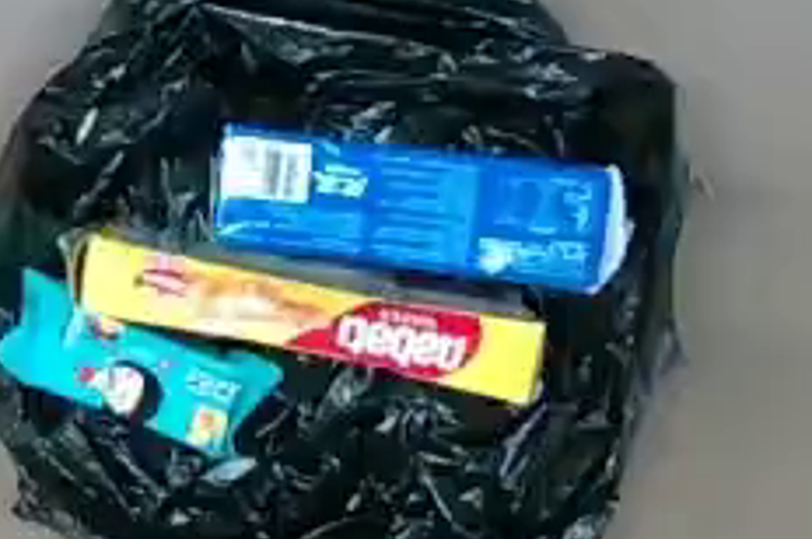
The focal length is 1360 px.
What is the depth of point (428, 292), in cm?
60.7
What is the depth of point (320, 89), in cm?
63.0
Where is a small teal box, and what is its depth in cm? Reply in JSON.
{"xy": [134, 365], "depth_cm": 65.0}
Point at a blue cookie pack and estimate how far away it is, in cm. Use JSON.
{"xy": [418, 211], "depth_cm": 60.8}
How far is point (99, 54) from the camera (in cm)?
62.7
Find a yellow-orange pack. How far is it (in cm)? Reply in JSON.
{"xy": [306, 316], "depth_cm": 58.0}
